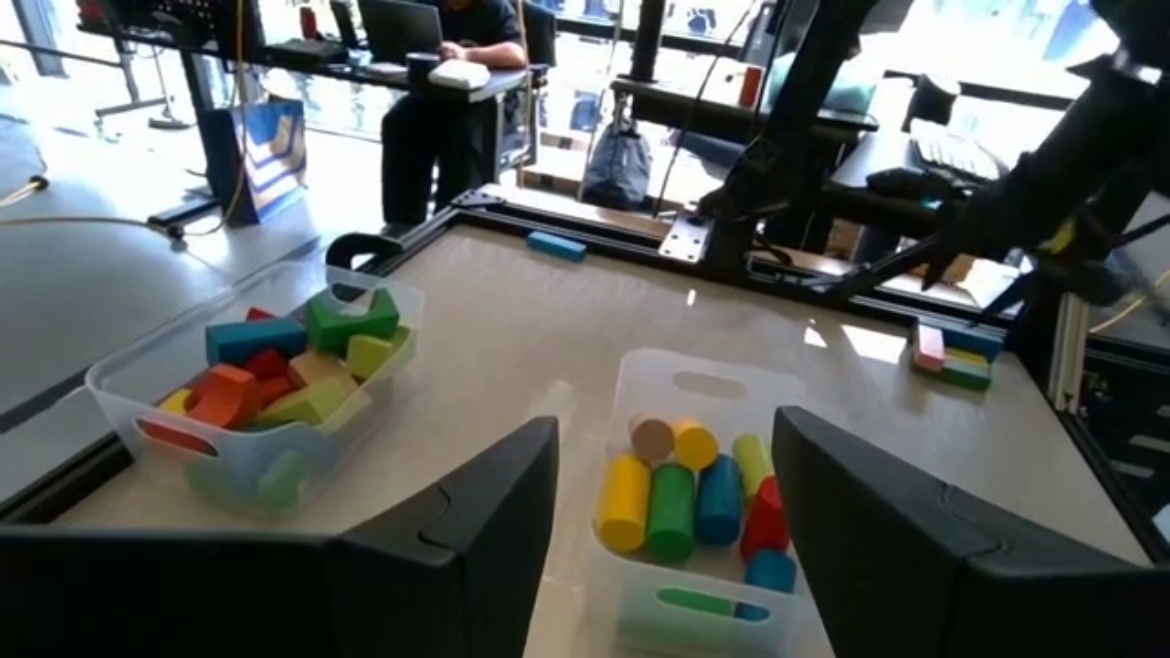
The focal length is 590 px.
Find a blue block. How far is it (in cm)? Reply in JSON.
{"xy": [242, 339], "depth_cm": 41.3}
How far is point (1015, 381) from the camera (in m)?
0.637
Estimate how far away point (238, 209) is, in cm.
272.2
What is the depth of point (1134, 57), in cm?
41.7
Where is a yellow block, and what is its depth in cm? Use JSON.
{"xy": [624, 503], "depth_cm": 38.0}
